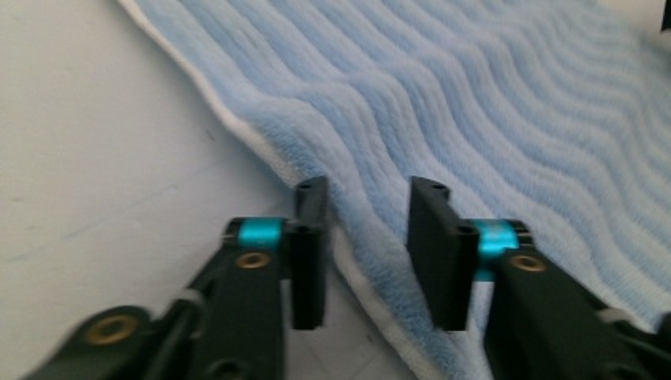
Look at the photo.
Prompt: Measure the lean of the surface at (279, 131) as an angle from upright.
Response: ~80°

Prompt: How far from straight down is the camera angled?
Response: ~32°

